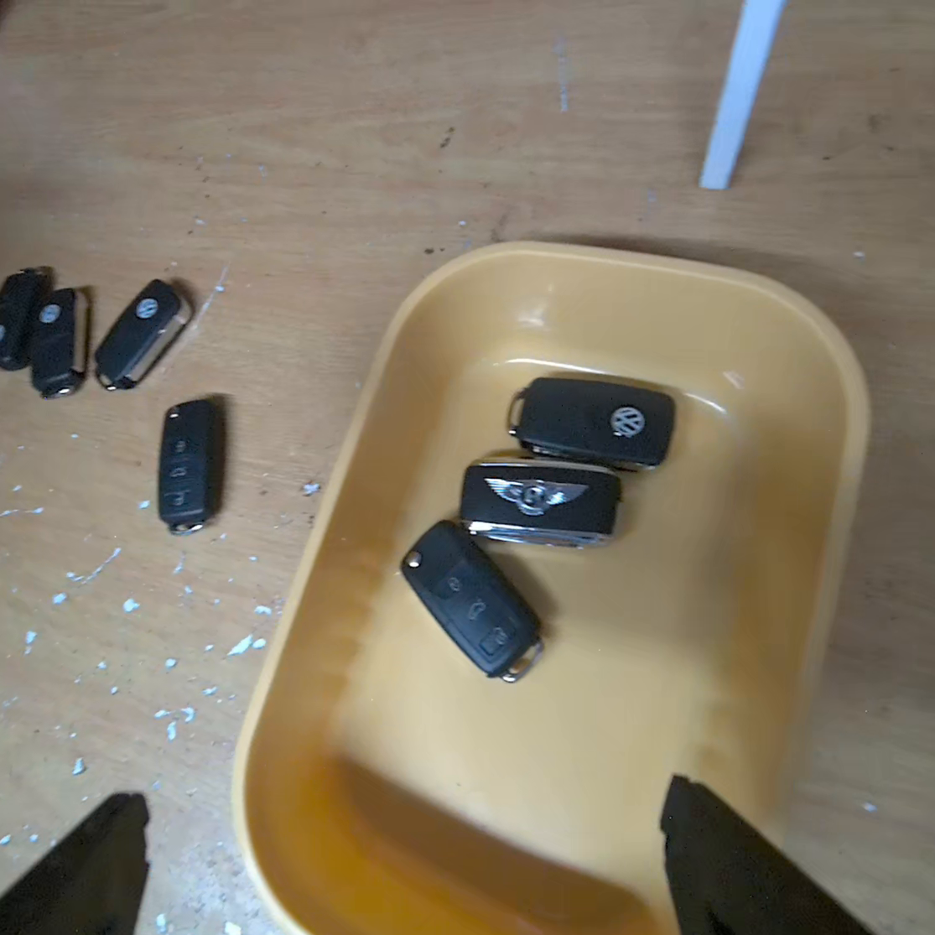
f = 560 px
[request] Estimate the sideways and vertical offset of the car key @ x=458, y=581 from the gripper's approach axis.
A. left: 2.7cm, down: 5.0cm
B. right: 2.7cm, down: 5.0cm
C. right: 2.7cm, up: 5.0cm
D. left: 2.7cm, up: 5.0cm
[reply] B
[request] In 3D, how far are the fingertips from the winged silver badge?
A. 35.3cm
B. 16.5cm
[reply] B
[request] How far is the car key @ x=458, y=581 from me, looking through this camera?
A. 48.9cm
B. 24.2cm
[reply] B
